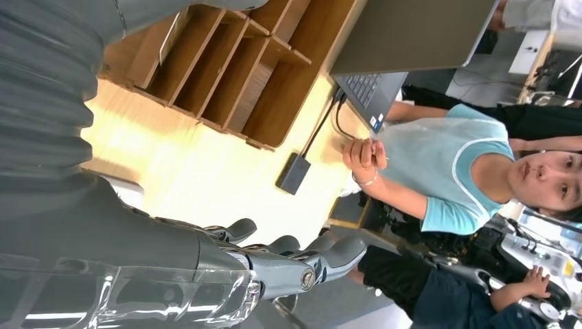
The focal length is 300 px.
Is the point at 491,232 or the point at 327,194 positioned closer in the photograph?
the point at 327,194

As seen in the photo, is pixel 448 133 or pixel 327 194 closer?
pixel 327 194

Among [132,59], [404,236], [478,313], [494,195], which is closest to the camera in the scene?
[132,59]

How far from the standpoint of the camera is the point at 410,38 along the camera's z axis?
0.40 meters

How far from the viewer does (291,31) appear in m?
0.35

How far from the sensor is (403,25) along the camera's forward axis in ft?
1.39

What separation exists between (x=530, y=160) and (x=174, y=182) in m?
0.81

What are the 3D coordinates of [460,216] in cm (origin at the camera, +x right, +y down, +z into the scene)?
(48.2, 13.7, 83.0)

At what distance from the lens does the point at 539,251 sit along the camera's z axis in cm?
156.8

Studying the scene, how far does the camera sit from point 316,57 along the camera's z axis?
31.2 centimetres

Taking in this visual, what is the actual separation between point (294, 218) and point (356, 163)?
16.8 cm

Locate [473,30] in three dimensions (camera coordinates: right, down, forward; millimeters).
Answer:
(206, -156, 329)

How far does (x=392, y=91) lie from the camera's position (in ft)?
2.26

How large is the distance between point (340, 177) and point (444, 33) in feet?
1.23

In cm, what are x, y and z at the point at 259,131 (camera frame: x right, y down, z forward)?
(-3.4, -4.0, 32.7)

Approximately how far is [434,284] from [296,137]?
1.45m

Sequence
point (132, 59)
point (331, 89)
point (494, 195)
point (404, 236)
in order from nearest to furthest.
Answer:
point (132, 59) → point (331, 89) → point (494, 195) → point (404, 236)

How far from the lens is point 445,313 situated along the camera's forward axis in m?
1.49

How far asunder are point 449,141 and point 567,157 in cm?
26.7

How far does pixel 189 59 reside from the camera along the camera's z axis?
0.26 m

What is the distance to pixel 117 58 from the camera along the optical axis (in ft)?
0.92

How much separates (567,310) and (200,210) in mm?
1925

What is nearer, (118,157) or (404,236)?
(118,157)
